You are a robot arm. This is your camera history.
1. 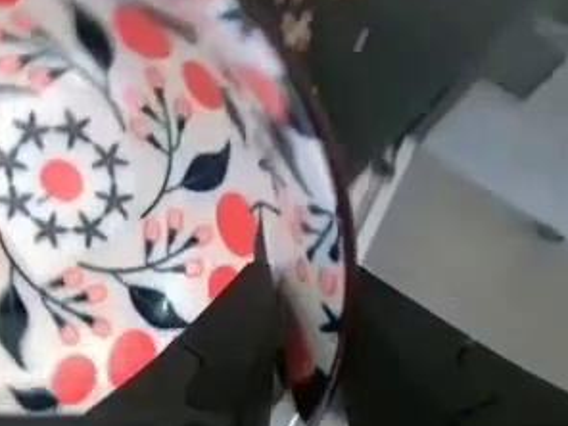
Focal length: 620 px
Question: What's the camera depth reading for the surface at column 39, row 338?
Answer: 0.134 m

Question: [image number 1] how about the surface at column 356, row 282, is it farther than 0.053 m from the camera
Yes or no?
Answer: yes

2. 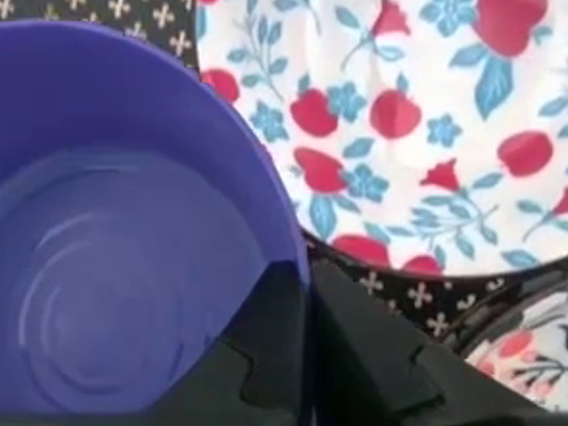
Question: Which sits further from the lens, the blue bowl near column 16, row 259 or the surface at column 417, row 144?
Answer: the surface at column 417, row 144

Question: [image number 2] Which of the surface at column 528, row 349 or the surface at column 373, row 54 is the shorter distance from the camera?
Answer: the surface at column 528, row 349

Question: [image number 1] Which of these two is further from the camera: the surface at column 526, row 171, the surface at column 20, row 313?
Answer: the surface at column 526, row 171

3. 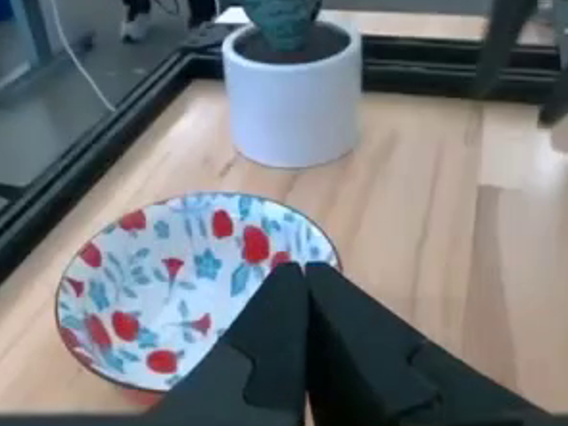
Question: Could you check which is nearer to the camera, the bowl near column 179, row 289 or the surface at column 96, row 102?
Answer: the bowl near column 179, row 289

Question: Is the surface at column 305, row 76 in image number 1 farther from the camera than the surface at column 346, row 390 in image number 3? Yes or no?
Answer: yes

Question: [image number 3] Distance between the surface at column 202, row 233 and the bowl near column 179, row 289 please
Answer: 0.030 m

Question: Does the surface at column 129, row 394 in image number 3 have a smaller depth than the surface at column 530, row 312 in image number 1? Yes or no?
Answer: yes

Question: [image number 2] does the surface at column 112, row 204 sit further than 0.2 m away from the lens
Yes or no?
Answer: no

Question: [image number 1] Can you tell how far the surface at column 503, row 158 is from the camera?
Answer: 0.463 m

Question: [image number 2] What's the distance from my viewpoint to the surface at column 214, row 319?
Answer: 0.133 m

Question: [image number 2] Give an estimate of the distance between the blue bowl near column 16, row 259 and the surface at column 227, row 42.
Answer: 0.071 m

